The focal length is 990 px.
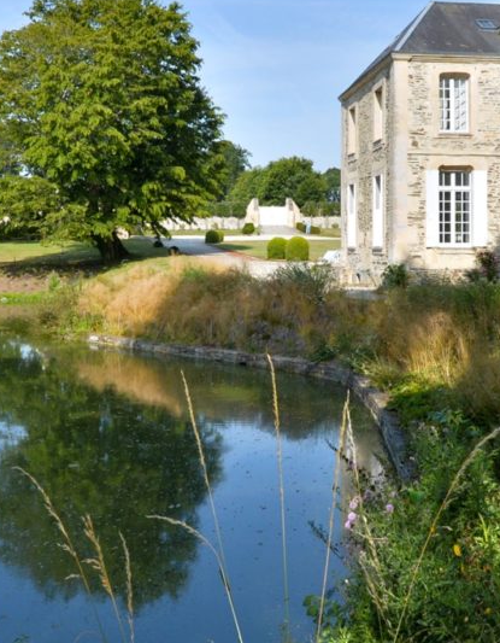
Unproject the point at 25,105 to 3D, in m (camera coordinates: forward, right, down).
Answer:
(26.78, -6.13, -5.90)

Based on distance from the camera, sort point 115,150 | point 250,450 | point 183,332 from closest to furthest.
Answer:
point 250,450, point 183,332, point 115,150

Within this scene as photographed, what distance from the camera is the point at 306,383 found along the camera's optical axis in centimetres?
1197

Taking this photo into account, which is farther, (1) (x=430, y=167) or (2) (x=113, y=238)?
(2) (x=113, y=238)

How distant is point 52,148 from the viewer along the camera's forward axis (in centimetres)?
2523

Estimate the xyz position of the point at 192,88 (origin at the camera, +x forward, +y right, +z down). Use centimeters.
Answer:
(2857, -168, -676)

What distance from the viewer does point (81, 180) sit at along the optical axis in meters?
26.7

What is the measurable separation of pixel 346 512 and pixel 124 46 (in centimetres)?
2257

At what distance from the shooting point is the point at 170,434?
8890mm

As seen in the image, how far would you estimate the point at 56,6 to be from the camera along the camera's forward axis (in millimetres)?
27869

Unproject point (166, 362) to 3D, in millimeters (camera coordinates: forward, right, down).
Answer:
(13987, -1179, 577)

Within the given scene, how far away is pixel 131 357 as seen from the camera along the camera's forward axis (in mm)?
14323

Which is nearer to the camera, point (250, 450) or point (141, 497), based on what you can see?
point (141, 497)

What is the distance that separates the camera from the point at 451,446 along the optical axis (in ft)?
14.7

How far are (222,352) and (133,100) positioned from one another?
46.5 feet

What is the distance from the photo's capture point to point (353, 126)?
1013 inches

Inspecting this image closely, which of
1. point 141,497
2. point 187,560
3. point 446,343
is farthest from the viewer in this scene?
point 446,343

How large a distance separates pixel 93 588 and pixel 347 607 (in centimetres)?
174

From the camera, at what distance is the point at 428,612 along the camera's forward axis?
134 inches

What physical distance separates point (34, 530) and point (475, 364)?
3728 millimetres

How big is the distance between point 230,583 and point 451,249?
17.4 metres

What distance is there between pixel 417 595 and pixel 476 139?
19273mm

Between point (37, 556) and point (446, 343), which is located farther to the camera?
point (446, 343)
